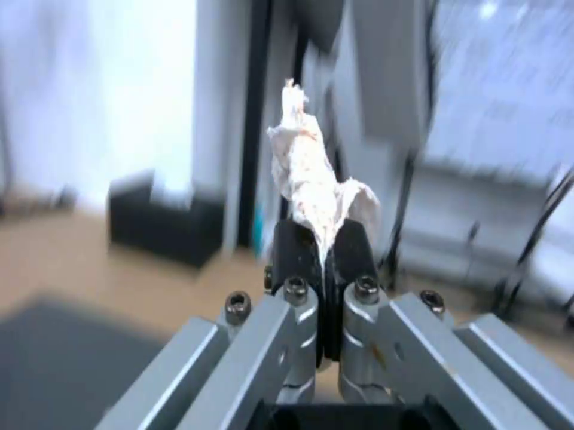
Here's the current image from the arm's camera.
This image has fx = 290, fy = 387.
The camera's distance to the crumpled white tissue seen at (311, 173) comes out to 0.13 m.
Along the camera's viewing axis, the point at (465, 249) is 2.64 m out.
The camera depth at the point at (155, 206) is 0.54 m.
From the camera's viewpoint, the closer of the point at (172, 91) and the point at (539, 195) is the point at (172, 91).
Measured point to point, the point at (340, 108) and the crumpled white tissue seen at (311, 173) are 2.64 m apart.
